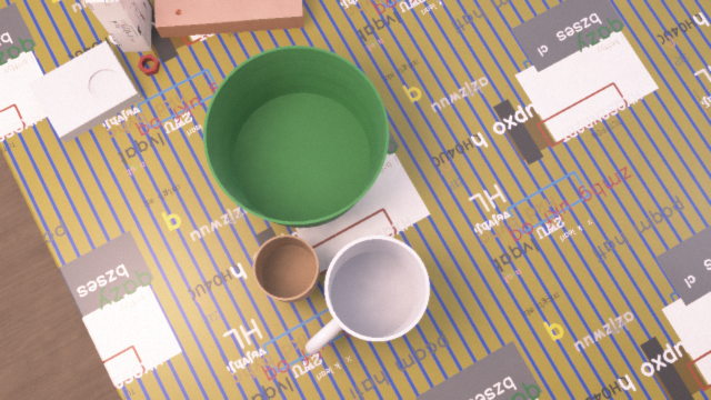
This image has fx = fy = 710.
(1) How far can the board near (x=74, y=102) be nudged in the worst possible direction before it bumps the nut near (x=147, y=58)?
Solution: roughly 0.012m
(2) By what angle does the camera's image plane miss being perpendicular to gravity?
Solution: roughly 11 deg
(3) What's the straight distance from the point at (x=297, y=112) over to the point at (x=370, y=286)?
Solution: roughly 0.164m
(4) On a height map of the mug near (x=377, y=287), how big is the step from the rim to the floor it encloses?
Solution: roughly 0.075m
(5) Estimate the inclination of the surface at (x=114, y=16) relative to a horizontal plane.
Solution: roughly 90 deg
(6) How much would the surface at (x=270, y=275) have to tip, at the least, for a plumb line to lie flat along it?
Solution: roughly 90 deg
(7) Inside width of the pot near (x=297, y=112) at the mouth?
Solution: roughly 0.137m
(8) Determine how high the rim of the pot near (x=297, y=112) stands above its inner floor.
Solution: roughly 0.077m
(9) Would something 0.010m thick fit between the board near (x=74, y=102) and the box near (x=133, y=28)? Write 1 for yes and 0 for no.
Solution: 0
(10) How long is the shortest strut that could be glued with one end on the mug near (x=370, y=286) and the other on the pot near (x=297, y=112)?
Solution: roughly 0.023m
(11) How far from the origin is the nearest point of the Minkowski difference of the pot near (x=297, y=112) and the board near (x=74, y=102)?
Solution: roughly 0.087m
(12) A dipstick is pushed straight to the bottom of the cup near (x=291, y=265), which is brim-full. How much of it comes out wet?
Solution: roughly 0.046m
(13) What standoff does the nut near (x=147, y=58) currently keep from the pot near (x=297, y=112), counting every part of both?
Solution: roughly 0.087m
